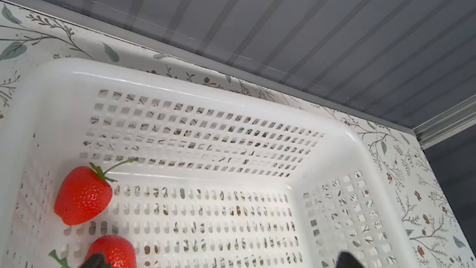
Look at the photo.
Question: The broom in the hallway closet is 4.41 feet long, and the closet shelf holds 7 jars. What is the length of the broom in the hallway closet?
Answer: The broom is 4.41 feet long.

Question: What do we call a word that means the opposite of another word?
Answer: An antonym

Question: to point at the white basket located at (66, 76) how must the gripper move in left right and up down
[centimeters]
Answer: left: 10.6 cm, then up: 0.3 cm

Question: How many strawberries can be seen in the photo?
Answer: There are two strawberries in view.

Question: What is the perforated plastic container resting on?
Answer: A leaf-patterned surface

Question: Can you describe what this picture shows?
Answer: A white perforated plastic basket with red strawberries in it sits on a surface with a leafy floral pattern, beside a grey ridged panel.

